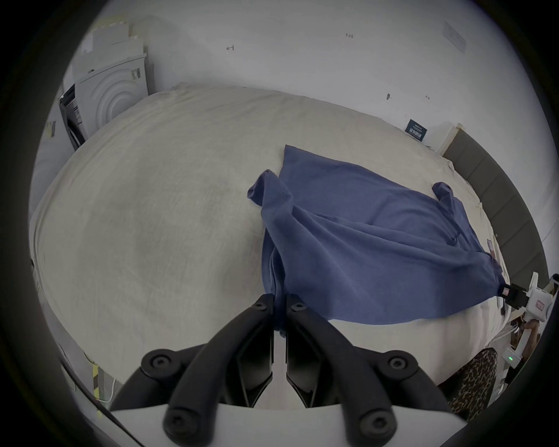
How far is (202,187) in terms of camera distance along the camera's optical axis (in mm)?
226

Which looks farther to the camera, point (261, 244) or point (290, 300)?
point (261, 244)

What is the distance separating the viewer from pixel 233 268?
0.171 metres

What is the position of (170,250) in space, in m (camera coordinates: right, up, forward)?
(-0.130, -0.031, 0.167)

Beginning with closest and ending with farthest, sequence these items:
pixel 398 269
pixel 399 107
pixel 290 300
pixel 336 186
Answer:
pixel 290 300, pixel 398 269, pixel 336 186, pixel 399 107

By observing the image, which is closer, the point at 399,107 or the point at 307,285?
the point at 307,285

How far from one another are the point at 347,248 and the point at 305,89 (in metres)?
0.989

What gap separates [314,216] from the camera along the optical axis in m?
0.206

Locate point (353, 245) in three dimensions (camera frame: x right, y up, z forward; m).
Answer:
(0.093, -0.027, 0.196)

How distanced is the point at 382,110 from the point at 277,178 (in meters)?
1.064

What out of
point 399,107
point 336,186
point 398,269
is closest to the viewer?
point 398,269

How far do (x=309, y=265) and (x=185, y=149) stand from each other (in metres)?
0.317

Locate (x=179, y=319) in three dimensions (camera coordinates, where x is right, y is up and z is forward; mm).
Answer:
(-102, -96, 129)

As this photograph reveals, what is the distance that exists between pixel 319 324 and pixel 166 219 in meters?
0.215

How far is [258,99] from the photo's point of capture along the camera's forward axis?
520 millimetres

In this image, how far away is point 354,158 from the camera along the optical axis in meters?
0.344

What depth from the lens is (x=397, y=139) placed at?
0.566m

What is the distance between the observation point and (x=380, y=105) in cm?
71.8

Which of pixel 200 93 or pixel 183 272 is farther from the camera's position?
pixel 200 93

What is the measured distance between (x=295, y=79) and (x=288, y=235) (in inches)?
39.93

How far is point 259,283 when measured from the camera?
0.166 metres

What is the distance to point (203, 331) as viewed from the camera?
0.420ft

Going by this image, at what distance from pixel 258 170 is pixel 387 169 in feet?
1.089
